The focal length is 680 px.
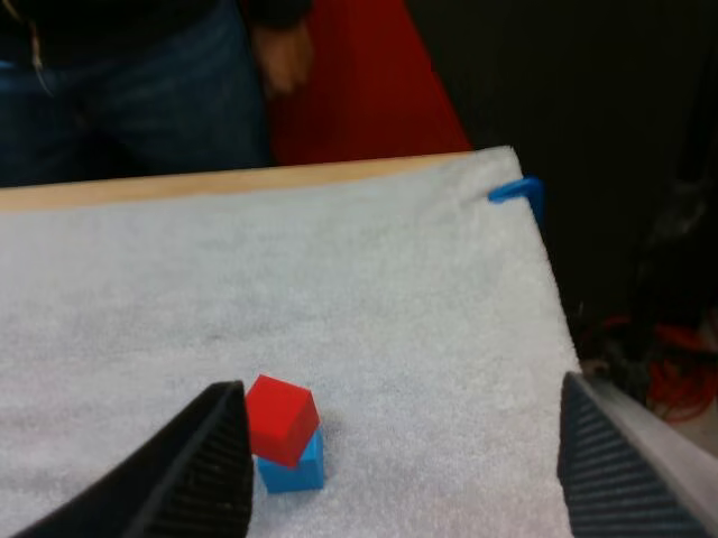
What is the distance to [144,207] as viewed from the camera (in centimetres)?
71.4

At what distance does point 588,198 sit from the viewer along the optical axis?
3.828 ft

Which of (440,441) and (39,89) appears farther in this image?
(39,89)

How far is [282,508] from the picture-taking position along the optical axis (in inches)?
18.65

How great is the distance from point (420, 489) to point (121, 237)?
39.8 cm

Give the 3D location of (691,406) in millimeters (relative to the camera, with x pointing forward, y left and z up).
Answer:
(1268, -597, -234)

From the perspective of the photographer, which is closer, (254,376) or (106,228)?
(254,376)

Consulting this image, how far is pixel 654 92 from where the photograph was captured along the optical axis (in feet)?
3.37

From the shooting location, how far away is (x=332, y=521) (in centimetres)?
46.4

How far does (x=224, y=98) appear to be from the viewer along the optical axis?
2.589 ft

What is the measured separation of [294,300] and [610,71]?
0.66 metres

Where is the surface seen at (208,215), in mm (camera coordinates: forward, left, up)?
(698, 162, 65)

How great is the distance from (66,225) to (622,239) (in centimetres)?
93.3

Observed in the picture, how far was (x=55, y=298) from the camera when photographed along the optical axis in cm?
63.2

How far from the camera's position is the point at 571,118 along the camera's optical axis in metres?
1.05

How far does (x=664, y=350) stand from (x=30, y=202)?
0.87m

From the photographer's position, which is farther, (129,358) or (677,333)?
(677,333)
